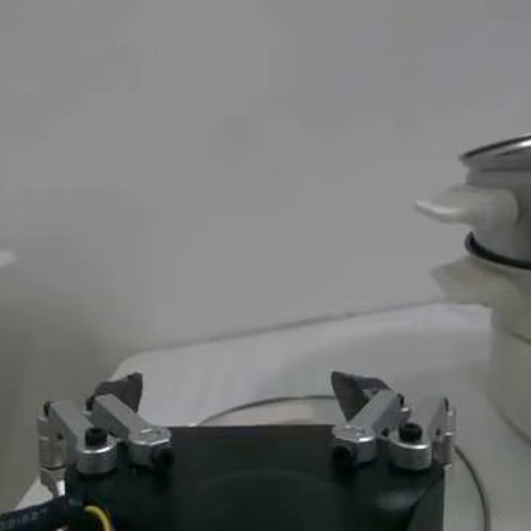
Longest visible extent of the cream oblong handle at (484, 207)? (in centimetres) ~7.2 cm
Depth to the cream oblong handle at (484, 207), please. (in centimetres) ~31.3 cm
